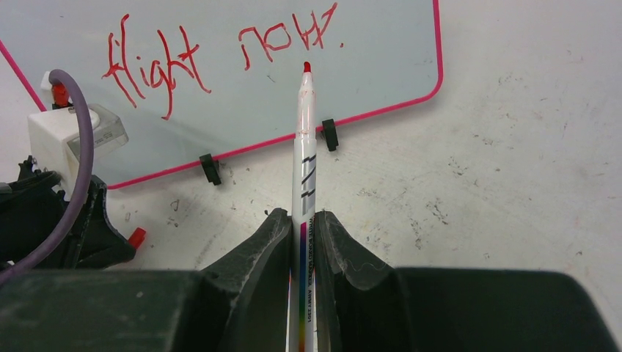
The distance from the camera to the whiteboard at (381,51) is 13.1 inches.
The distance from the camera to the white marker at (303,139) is 5.3 inches.
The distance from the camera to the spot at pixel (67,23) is 11.6 inches.
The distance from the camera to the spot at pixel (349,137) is 15.1 inches.
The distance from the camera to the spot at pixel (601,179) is 12.9 inches.
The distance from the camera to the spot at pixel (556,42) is 15.8 inches.
